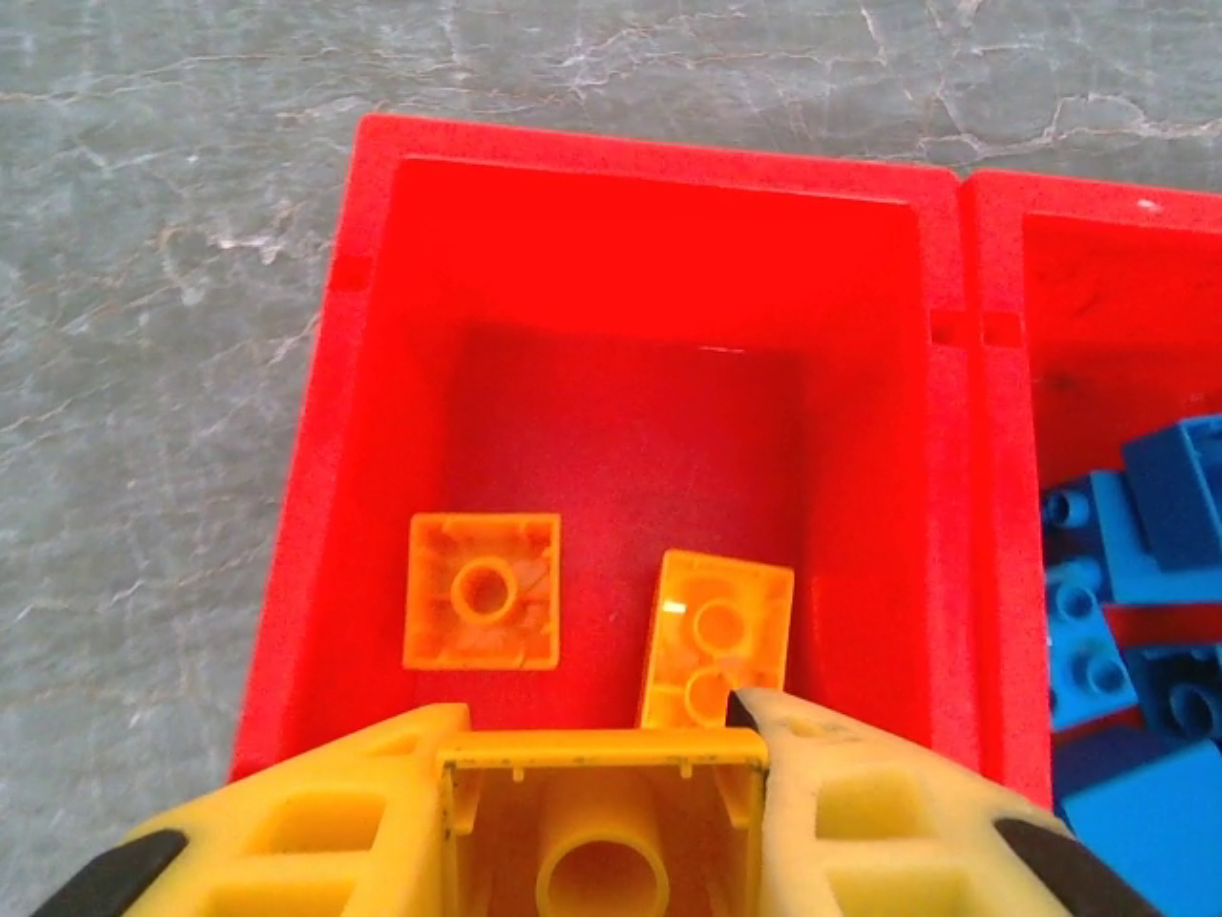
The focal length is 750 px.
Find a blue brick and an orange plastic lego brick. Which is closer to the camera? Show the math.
Blue brick: at (1177, 679), depth ≈ 18.7 cm
Orange plastic lego brick: at (482, 568), depth ≈ 16.2 cm
Comparison: 16.2 < 18.7
Answer: orange plastic lego brick
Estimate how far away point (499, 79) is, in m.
0.241
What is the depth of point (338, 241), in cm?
13.9
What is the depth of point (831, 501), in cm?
17.9
